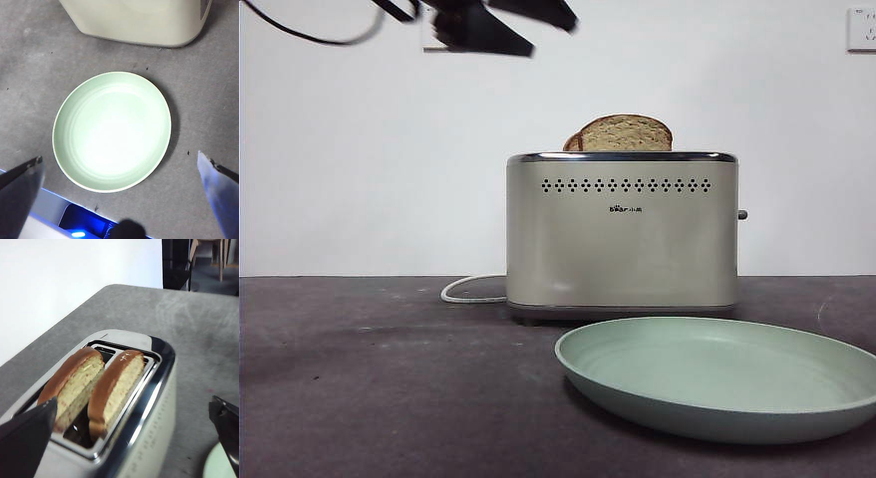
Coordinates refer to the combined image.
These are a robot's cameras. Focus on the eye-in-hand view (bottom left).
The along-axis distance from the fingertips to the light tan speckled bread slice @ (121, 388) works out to 0.11 metres.
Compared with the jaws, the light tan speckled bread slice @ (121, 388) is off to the left.
